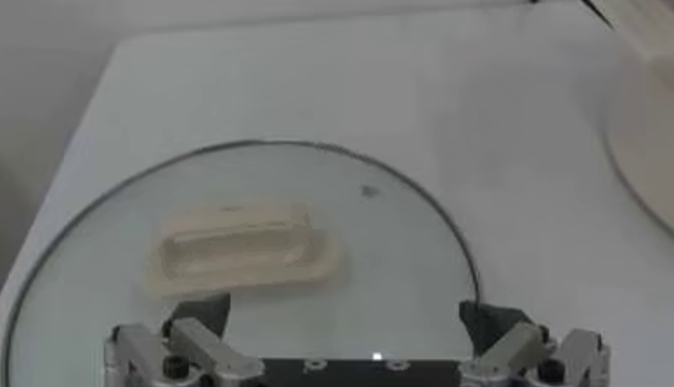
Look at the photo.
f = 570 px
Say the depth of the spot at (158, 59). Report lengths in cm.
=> 56
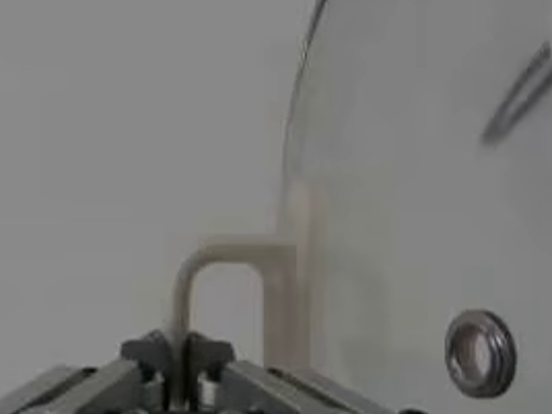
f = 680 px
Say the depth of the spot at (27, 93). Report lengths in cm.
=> 49
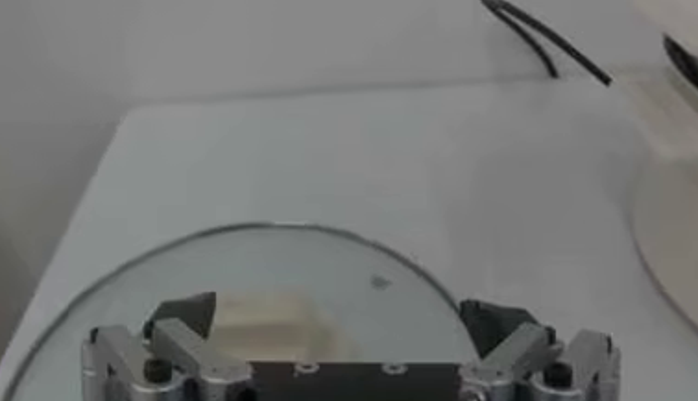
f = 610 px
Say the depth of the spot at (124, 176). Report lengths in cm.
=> 53
